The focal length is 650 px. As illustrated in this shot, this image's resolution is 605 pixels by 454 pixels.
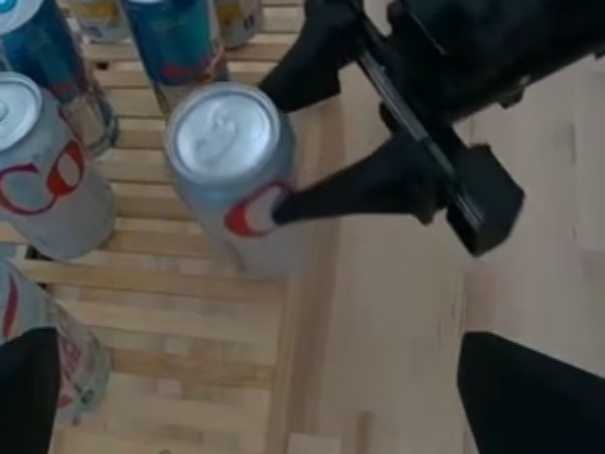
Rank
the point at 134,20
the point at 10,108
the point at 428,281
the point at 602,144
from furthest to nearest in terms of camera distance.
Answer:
the point at 602,144, the point at 428,281, the point at 134,20, the point at 10,108

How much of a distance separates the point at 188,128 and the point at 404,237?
333 mm

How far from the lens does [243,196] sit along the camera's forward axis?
0.297 metres

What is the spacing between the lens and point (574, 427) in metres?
0.084

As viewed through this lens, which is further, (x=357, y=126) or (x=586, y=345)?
(x=357, y=126)

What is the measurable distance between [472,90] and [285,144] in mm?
95

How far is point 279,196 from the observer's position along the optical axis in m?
0.310

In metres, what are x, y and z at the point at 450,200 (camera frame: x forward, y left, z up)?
(0.317, -0.068, 0.012)

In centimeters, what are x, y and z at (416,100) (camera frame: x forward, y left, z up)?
(33.1, -5.5, 6.2)

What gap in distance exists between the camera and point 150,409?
369 millimetres

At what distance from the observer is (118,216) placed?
0.429 metres

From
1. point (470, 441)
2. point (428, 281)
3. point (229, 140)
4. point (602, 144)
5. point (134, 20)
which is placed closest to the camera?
point (229, 140)

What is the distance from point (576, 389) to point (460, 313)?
48.8 centimetres

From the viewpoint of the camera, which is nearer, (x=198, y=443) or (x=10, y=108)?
(x=10, y=108)

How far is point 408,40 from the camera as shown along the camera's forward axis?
0.329m

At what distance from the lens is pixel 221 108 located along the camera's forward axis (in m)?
0.304

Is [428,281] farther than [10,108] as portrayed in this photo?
Yes

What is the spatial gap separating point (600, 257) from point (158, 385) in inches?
15.68

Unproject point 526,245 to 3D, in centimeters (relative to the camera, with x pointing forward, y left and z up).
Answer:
(58.8, -19.1, -1.7)

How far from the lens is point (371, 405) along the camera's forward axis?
1.742 ft

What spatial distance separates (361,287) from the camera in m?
0.577

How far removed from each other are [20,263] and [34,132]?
0.133 meters

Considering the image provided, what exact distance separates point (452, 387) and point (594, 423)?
18.67 inches
